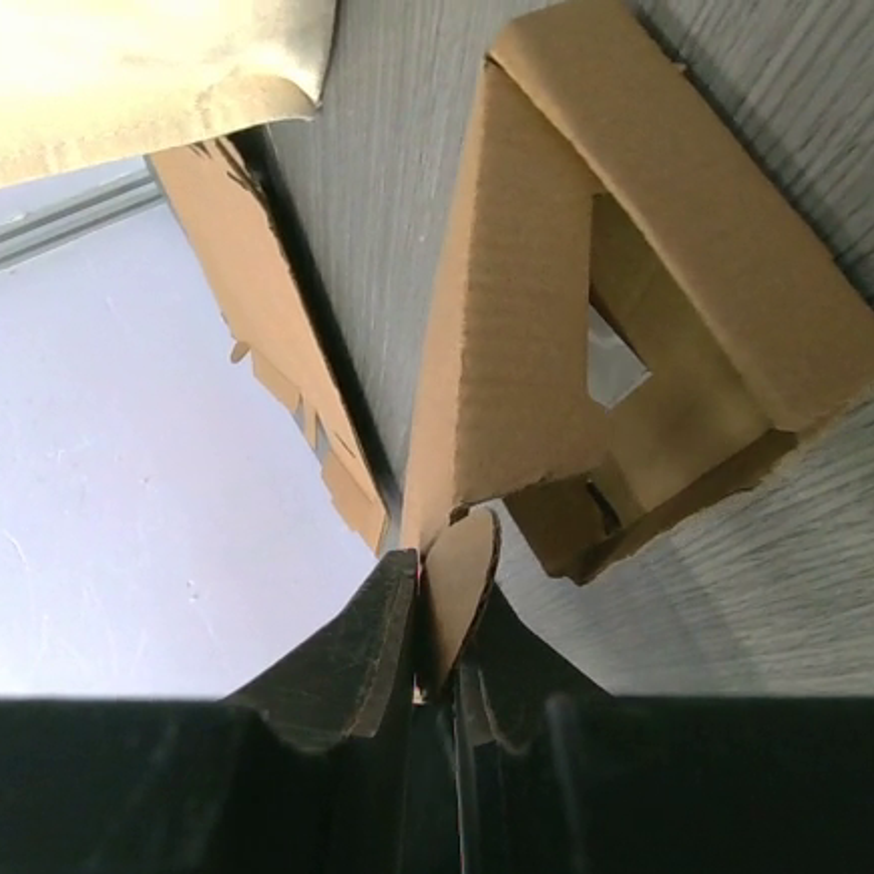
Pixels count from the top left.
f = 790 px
**How much reach is still needed along the approach axis to get level with the cardboard seen at (692, 215) (centimetres)?**
3.3

**hmm, the cardboard seen at (692, 215)... left of my hand or right?**
right

